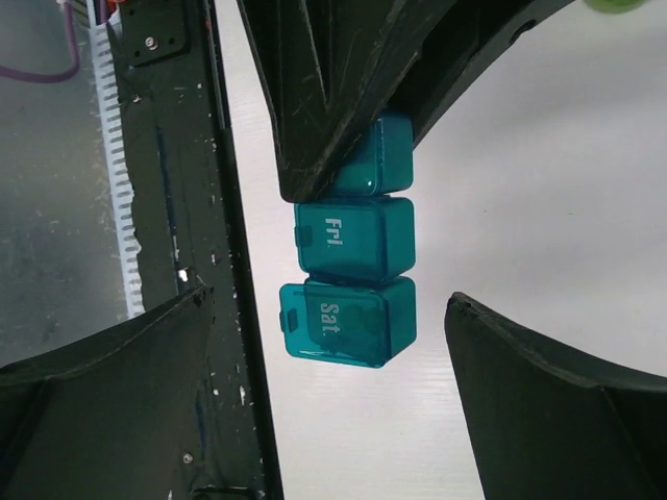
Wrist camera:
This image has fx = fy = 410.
Say the depth of point (70, 164). I need it in m.
0.425 meters
Please report the distance between the lens and point (501, 440). I need it in m.
0.098 meters
does point (349, 285) exceed 0.2 meters in distance from the camera
Yes or no?
No
am i right that point (177, 326) is further from camera than point (169, 184)
Yes or no?
No
